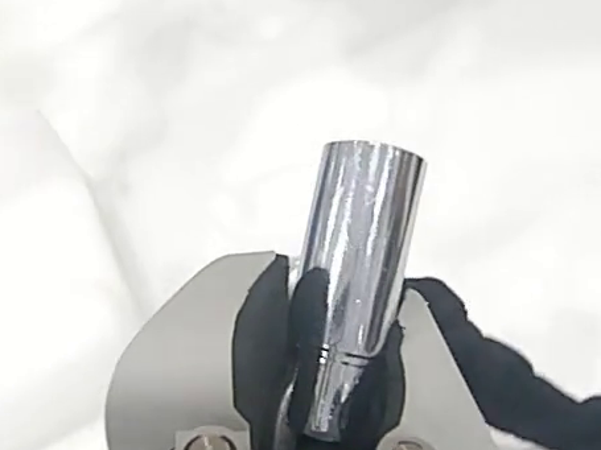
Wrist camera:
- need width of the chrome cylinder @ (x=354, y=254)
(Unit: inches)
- around 0.7 inches
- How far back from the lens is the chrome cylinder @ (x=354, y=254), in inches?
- around 4.2 inches
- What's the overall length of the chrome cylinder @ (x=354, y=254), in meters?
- around 0.052 meters
